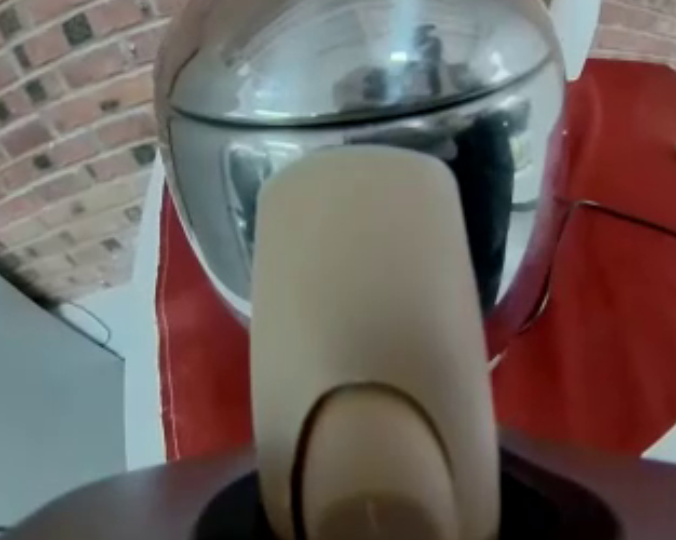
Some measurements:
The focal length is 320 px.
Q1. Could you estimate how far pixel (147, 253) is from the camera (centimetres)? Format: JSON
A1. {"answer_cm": 32.2}

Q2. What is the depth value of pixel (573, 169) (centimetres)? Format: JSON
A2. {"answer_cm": 31.9}

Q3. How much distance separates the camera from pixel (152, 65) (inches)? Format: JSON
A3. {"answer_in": 16.7}

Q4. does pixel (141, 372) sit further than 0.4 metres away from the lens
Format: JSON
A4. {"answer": false}

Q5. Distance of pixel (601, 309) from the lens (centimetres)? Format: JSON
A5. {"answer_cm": 22.6}

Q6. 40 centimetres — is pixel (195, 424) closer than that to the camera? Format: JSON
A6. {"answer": true}

